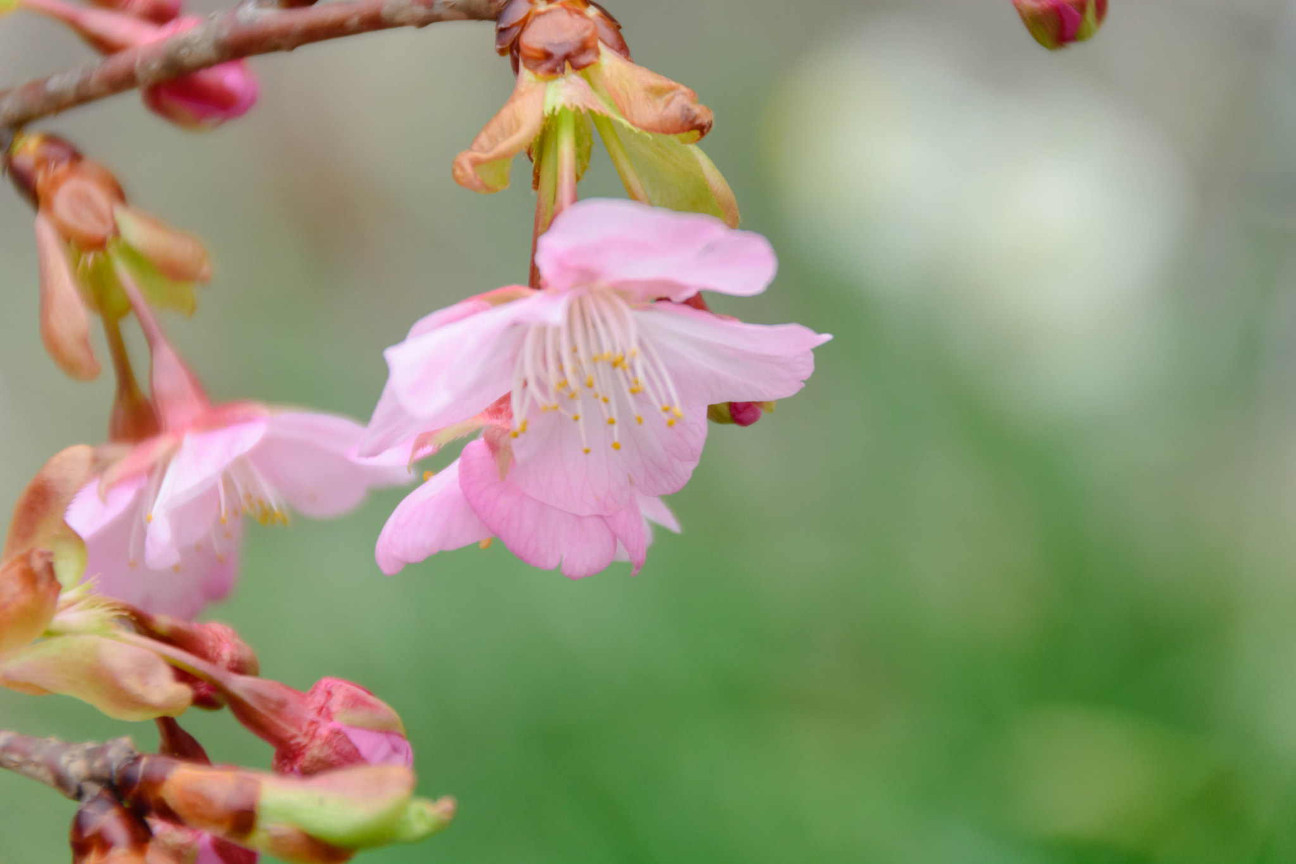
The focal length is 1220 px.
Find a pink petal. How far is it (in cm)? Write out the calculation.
Location: (652, 253)
Endpoints: (541, 242), (776, 263)
Apparent size = √((776 − 541)² + (263 − 242)²) = 236 px
True size ≈ 1.4 cm
Distance from the camera = focal length × true size / apparent size = 1220 × 1.4 / 236 = 7.2 cm
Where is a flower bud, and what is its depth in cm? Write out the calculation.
Location: (315, 721)
Endpoints: (201, 675), (411, 750)
Apparent size = √((411 − 201)² + (750 − 675)²) = 223 px
True size ≈ 1.5 cm
Distance from the camera = focal length × true size / apparent size = 1220 × 1.5 / 223 = 8.2 cm
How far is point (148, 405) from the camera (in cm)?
10.6
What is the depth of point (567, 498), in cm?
8.8
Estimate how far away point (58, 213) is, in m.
0.093
